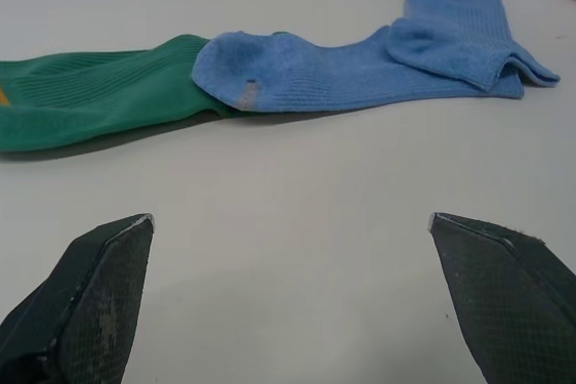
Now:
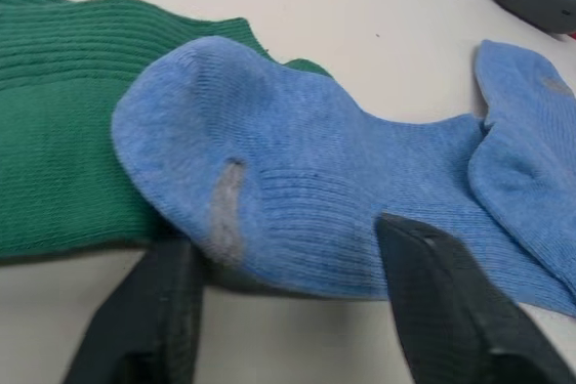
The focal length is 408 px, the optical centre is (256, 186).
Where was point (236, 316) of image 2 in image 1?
[265, 127]
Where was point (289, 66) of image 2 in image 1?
[269, 35]
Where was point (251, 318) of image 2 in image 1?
[273, 127]
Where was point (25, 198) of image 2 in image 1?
[169, 103]
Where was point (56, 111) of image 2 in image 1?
[169, 77]
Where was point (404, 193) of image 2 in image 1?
[349, 71]
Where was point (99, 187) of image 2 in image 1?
[194, 92]
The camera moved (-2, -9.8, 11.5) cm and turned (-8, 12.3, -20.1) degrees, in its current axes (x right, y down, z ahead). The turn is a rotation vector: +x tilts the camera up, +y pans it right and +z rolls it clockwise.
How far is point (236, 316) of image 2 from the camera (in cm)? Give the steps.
In image 1: (265, 127)
Lens distortion: small
Corrected for the turn = (265, 127) rotated by (8, -12.3, 20.1) degrees = (208, 58)
Shift in y = 58 - 316 = -258 px
Pixels from centre = 58 - 186 = -128 px
Depth = (focal length * move down - pixels from centre * move ahead) / shift = (408 * (-9.8) - (-128) * 11.5) / (-258) = (-3998.4 - (-1472)) / (-258) = -2526.4 / (-258) = 9.8 cm
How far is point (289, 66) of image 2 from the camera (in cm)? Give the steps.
In image 1: (269, 35)
Lens distortion: small
Corrected for the turn = (269, 35) rotated by (8, -12.3, 20.1) degrees = (246, -34)
Shift in y = -34 - 66 = -100 px
Pixels from centre = -34 - 186 = -220 px
Depth = (focal length * move down - pixels from centre * move ahead) / shift = (408 * (-9.8) - (-220) * 11.5) / (-100) = (-3998.4 - (-2530)) / (-100) = -1468.4 / (-100) = 14.7 cm
